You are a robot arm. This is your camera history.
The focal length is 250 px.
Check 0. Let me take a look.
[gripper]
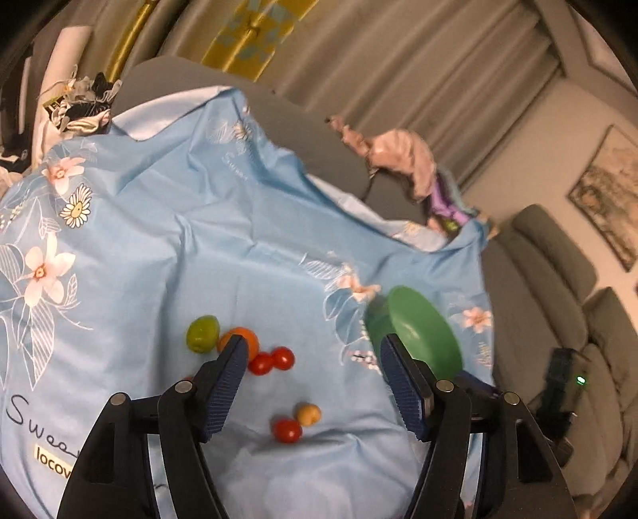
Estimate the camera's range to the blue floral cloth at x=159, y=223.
0.261 meters.

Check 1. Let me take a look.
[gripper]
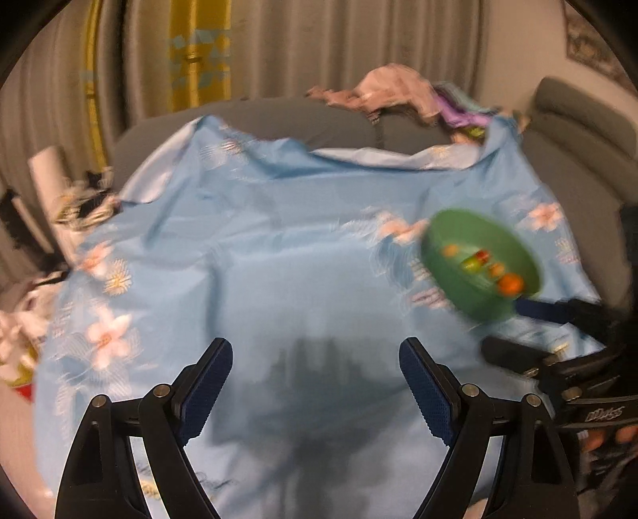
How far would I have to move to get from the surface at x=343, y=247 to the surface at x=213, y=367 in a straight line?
0.313 meters.

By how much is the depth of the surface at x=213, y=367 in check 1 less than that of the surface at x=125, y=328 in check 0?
0.092 meters.

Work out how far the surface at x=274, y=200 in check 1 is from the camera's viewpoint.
0.479 meters.

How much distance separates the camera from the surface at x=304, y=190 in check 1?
0.525 meters.

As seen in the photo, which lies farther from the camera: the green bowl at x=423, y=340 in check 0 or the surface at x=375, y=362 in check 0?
The green bowl at x=423, y=340 in check 0.

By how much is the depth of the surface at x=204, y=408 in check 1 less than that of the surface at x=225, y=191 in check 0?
0.342 meters.

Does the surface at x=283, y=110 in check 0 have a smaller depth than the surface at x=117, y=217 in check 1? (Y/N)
N.

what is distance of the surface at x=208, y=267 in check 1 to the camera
0.295 meters.

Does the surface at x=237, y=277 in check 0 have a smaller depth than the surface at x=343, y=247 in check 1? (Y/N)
Y.

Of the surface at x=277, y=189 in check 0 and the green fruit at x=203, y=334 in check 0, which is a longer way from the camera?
The surface at x=277, y=189 in check 0.

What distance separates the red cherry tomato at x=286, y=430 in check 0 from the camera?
0.199 meters.

